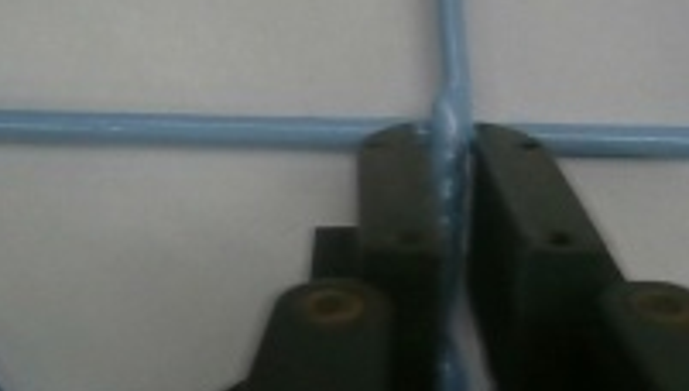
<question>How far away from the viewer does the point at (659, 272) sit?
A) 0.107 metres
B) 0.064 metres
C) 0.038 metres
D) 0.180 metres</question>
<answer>A</answer>
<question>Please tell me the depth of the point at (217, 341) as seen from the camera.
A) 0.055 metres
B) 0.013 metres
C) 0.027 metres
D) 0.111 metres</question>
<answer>D</answer>
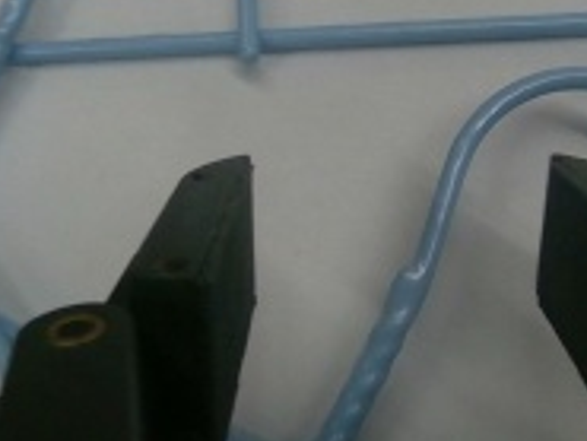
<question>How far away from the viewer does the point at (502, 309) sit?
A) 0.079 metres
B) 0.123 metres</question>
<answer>B</answer>
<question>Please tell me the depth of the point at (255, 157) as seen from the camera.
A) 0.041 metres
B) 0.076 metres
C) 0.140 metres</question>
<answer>C</answer>
